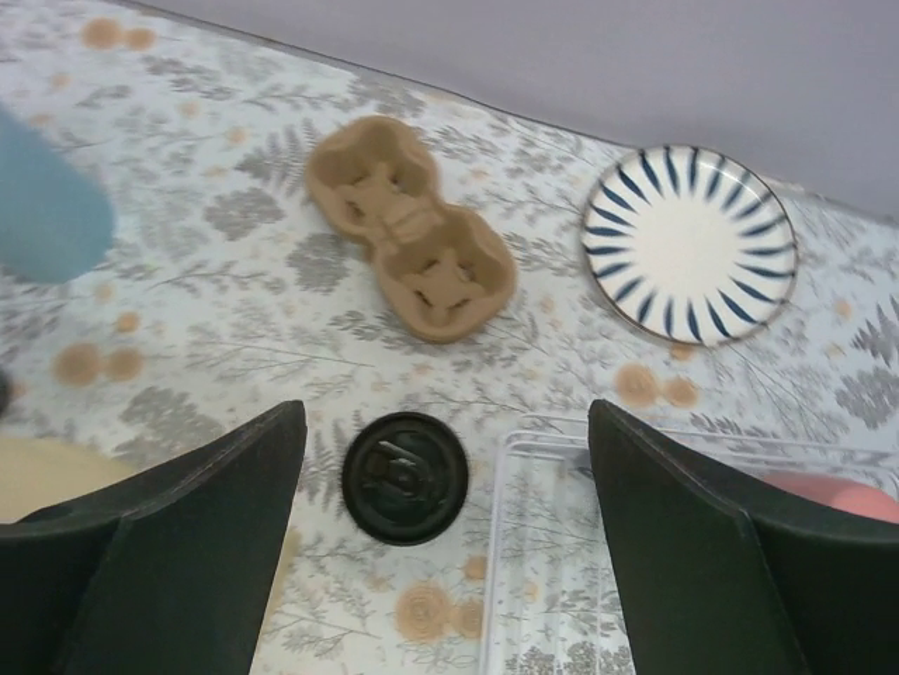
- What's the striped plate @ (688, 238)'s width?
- 20.5 centimeters.
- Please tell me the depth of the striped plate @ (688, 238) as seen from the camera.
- 52.6 centimeters.
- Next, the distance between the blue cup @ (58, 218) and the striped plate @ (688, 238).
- 55.6 centimeters.
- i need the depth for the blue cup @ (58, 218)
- 44.8 centimeters.
